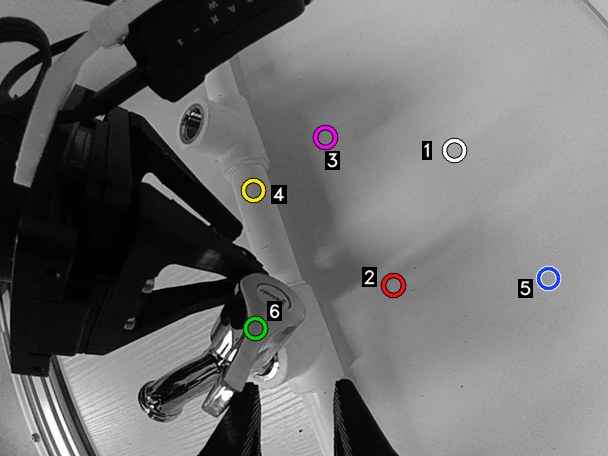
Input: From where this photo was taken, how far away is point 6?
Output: 11.6 centimetres
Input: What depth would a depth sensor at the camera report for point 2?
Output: 20.7 centimetres
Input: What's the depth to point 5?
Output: 18.0 centimetres
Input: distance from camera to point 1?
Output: 21.5 centimetres
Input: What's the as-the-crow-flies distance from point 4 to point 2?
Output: 11.3 centimetres
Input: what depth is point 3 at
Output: 24.2 centimetres
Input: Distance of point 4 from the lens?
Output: 21.9 centimetres
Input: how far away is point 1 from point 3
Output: 9.8 centimetres
